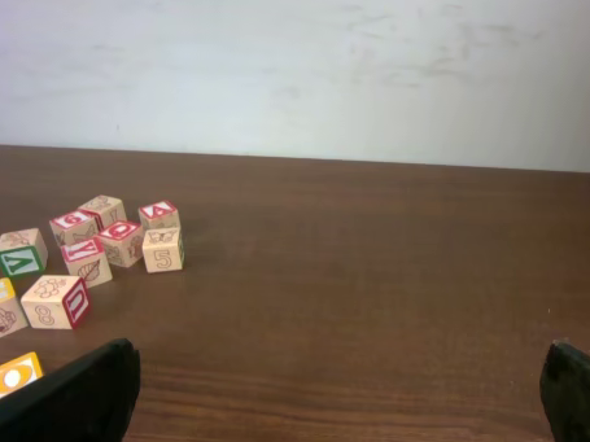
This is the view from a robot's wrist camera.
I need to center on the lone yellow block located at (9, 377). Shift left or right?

Easy: left.

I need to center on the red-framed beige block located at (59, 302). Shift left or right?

Easy: left.

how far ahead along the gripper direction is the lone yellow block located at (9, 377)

Roughly 4.6 in.

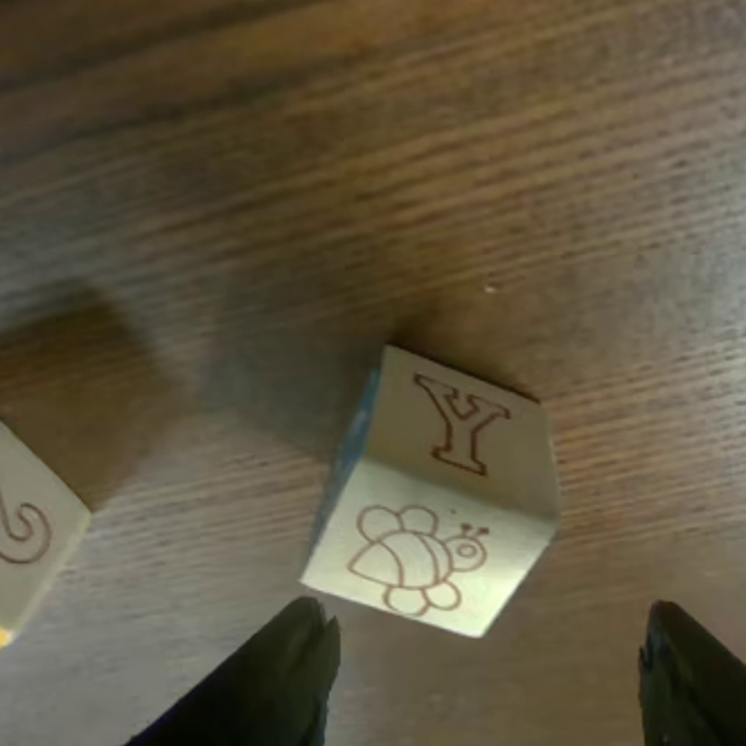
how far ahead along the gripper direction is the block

Roughly 0.6 in.

